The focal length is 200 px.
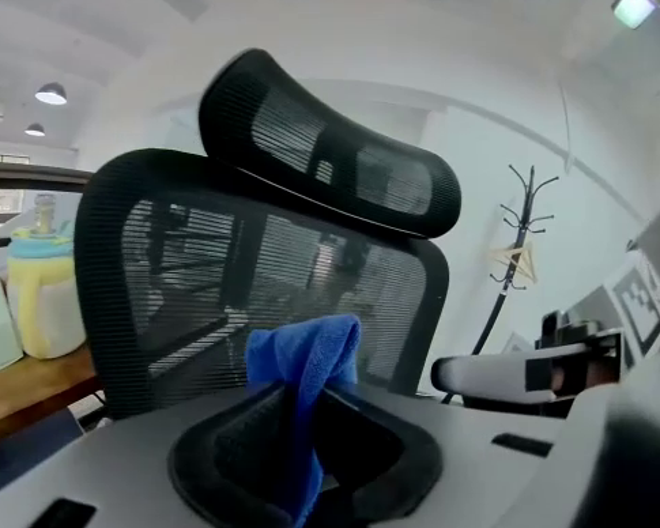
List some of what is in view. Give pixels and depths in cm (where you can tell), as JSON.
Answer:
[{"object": "cloth", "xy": [304, 374], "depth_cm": 8.7}, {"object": "coat stand", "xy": [520, 229]}]

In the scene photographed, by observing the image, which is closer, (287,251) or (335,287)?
(287,251)

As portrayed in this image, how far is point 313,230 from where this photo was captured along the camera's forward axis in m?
0.236

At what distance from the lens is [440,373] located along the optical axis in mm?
126

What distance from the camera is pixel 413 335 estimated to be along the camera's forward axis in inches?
14.09

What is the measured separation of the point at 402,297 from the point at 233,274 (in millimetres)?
263

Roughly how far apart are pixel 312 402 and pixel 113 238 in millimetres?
196

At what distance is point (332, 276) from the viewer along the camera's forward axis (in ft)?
0.844

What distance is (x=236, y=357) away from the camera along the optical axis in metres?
0.187

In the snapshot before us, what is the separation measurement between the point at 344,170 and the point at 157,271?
0.763 feet

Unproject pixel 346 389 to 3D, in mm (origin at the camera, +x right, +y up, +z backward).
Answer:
(9, -56, -83)

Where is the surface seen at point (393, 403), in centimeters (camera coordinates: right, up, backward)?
(2.6, -5.2, -6.8)

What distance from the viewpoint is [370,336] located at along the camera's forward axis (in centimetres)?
30.5

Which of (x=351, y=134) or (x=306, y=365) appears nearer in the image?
(x=306, y=365)

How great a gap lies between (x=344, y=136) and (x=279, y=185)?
127 mm

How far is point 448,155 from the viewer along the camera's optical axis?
49.67 inches

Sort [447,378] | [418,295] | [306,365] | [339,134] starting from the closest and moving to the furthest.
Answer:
1. [306,365]
2. [447,378]
3. [339,134]
4. [418,295]

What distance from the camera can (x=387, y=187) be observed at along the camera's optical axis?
11.17 inches
